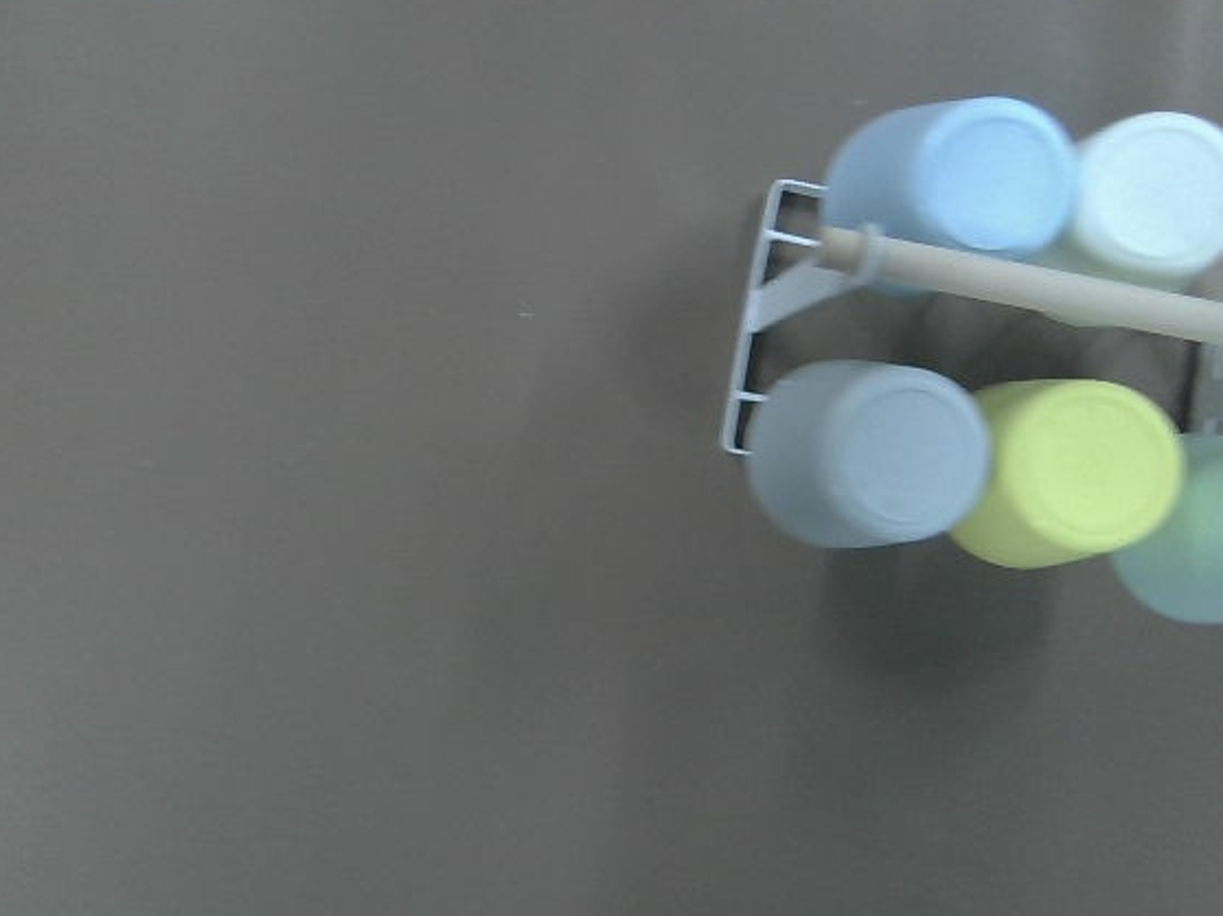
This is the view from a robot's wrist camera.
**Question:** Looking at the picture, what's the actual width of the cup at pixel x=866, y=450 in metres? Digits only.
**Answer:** 0.081

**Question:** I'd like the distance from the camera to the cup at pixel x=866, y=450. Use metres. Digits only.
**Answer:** 0.318

